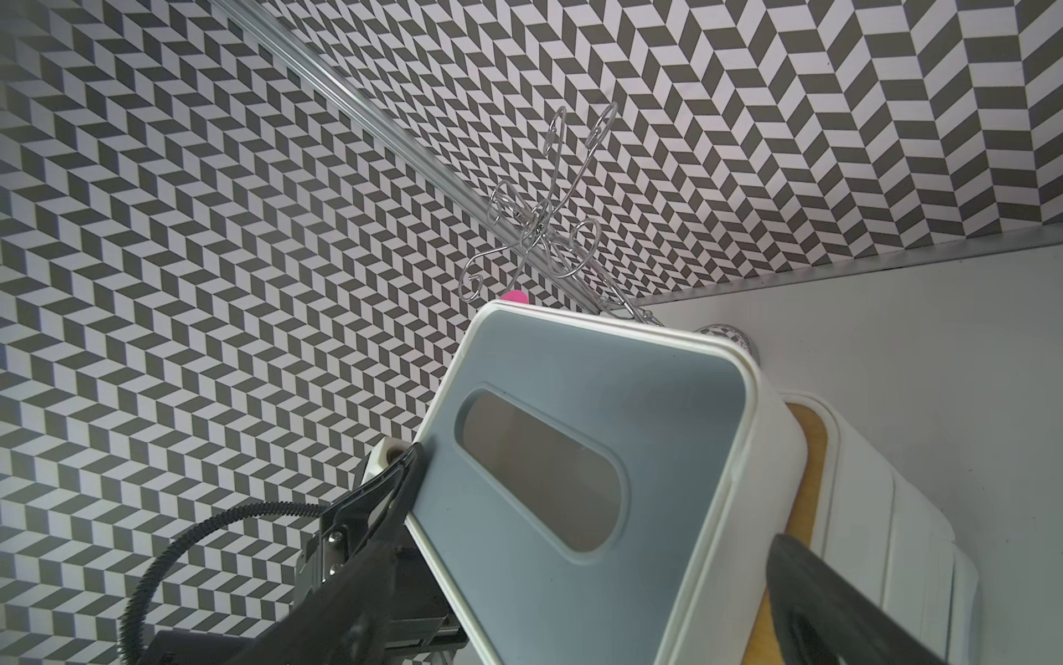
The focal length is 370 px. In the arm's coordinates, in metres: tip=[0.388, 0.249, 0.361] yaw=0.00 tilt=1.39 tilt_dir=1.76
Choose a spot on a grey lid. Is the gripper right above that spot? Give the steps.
Grey lid: pixel (651, 403)
Spot straight below the gripper: (657, 595)
Error right in the image: about 0.019 m
Error up in the image: about 0.051 m
Image right, in the arm's axes = (cos(yaw), sin(yaw)) = (cos(0.00), sin(0.00)) = (1.000, 0.000)
Image up, in the arm's axes = (-sin(yaw), cos(yaw)) = (0.000, 1.000)
Move = error right * image right + error up * image up = 0.019 * (1.000, 0.000) + 0.051 * (0.000, 1.000) = (0.019, 0.051) m
Target = tip + move = (0.388, 0.249) + (0.019, 0.051) = (0.407, 0.300) m
Distance to move = sqrt(0.019^2 + 0.051^2) = 0.054 m
Lined up (within 0.02 m)? 0.054 >= 0.02, so no
